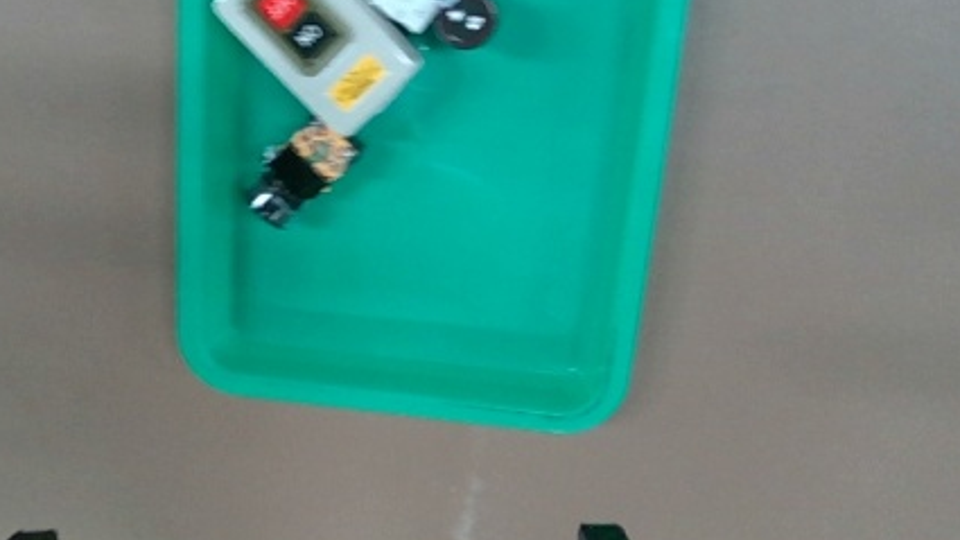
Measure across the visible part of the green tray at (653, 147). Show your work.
Physical span ≈ 26.2 cm
Edges: (177, 101), (669, 129)
Apparent span = sqrt((669 - 177)^2 + (129 - 101)^2) = 493 px
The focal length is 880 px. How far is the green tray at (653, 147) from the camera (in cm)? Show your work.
Distance = focal length * physical span / apparent span = 880 * 26.2 / 493 = 46.8 cm
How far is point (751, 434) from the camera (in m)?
0.522
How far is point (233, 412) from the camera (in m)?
0.562
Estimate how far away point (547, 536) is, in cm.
55.9
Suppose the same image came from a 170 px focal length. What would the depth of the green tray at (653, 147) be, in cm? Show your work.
Distance = focal length * physical span / apparent span = 170 * 26.2 / 493 = 9.0 cm
